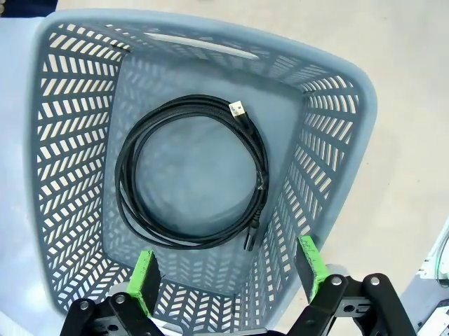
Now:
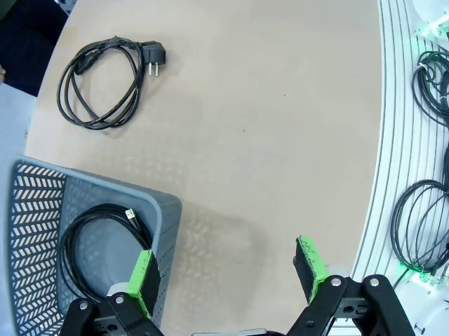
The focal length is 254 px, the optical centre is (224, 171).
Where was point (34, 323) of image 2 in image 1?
[76, 282]
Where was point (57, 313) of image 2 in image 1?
[102, 260]
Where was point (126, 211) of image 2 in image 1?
[230, 105]
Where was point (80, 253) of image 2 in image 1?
[142, 171]
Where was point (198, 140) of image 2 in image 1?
[334, 17]
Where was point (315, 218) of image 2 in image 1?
[442, 136]
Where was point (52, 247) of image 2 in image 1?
[97, 168]
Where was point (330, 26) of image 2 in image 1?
out of view
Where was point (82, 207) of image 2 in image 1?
[149, 104]
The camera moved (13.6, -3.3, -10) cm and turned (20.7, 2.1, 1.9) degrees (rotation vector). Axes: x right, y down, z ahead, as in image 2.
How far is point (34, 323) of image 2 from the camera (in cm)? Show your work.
Match in image 1: (76, 282)
Lens distortion: too large to triangulate
Estimated depth ≈ 28.3 cm
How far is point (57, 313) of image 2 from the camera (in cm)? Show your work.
Match in image 1: (102, 260)
Lens distortion: too large to triangulate
Estimated depth ≈ 34.2 cm
